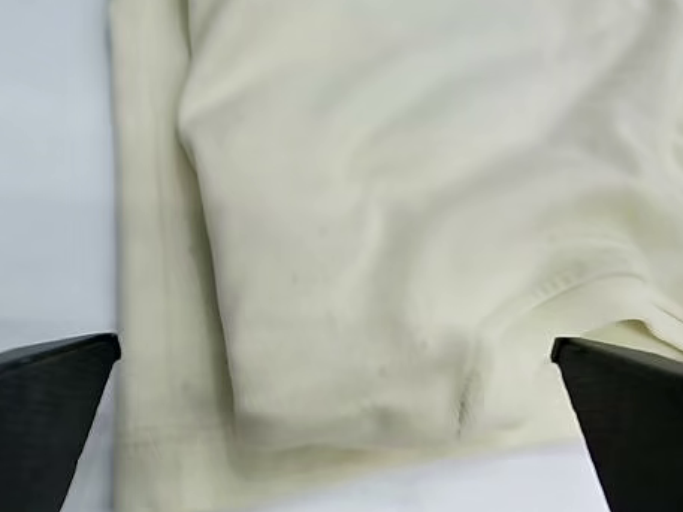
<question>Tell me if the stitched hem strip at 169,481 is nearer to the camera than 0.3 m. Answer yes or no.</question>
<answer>yes</answer>
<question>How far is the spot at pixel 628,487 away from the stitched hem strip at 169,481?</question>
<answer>~0.101 m</answer>
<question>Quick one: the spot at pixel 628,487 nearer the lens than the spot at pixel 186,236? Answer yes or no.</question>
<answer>yes</answer>
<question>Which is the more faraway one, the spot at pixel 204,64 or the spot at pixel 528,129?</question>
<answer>the spot at pixel 528,129</answer>
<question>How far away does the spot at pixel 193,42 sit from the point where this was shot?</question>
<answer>~0.169 m</answer>
